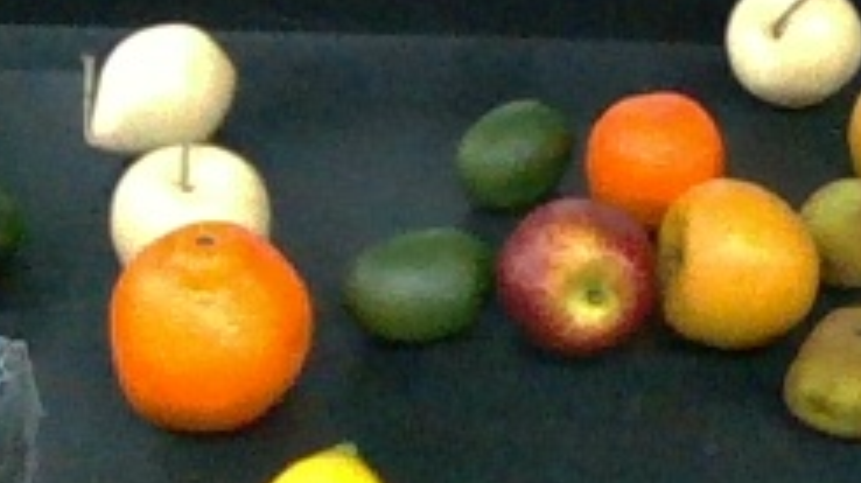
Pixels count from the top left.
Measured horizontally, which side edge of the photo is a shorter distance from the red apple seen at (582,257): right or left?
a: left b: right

b

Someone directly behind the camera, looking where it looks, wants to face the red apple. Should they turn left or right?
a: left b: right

b

